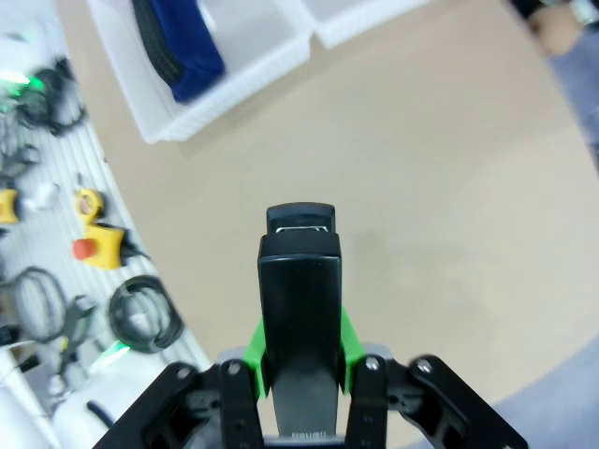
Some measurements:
From the point at [124, 253], how far is the point at [155, 202]?
(A) 20.1 centimetres
(B) 35.6 centimetres
A
The small black stapler at [299, 291] — depth?
(A) 11.4 centimetres
(B) 3.3 centimetres
(C) 6.2 centimetres
A
What's the front-to-back distance from the point at [126, 429] to the point at [124, 253], relative to the camera?
(A) 381.1 centimetres
(B) 48.4 centimetres
(C) 191.5 centimetres
(D) 96.2 centimetres
B
Depth of the yellow stop button at [98, 245] from the viewer?
(A) 53.5 centimetres
(B) 109.8 centimetres
A
